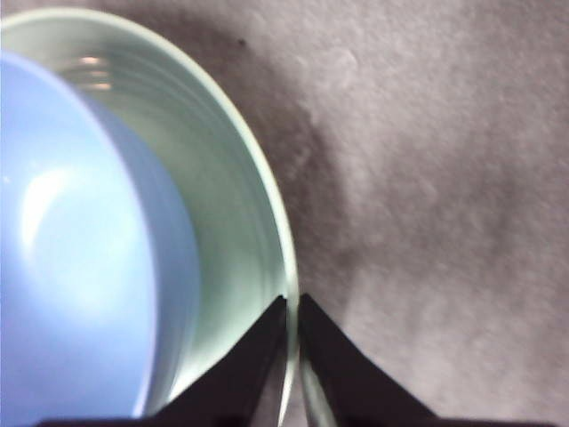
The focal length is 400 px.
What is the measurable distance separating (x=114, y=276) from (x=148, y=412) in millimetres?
58

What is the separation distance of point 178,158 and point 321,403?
103 mm

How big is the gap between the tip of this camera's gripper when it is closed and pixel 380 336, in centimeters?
3.6

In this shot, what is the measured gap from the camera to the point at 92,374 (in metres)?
0.157

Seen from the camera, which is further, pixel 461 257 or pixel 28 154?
pixel 28 154

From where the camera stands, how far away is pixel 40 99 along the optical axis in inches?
5.74

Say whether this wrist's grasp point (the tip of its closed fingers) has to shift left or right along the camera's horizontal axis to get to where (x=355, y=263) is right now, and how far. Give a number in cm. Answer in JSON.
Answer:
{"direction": "right", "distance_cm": 2.1}

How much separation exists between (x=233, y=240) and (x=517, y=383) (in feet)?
0.340

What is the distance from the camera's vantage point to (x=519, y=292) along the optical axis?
4.96 inches

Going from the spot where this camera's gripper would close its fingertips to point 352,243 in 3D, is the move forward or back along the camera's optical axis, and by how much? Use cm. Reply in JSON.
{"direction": "forward", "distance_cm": 1.8}

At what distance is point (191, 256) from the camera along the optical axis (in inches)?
5.83

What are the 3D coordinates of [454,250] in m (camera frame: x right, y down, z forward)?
(0.053, 0.012, 0.132)

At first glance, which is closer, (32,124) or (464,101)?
(464,101)

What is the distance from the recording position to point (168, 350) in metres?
0.135

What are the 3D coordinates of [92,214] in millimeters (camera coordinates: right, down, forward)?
(-80, 1, 161)

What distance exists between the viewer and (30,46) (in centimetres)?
15.4

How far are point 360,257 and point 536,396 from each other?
68 mm

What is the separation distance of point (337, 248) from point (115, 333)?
0.309ft

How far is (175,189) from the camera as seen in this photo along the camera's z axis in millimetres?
152

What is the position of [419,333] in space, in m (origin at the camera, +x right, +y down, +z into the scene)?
(0.043, 0.041, 0.135)

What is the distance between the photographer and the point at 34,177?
0.543 feet

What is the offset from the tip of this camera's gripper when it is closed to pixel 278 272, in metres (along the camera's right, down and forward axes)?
(-0.005, -0.009, 0.011)

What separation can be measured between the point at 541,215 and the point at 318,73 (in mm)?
87

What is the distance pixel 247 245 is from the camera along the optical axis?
0.142 m
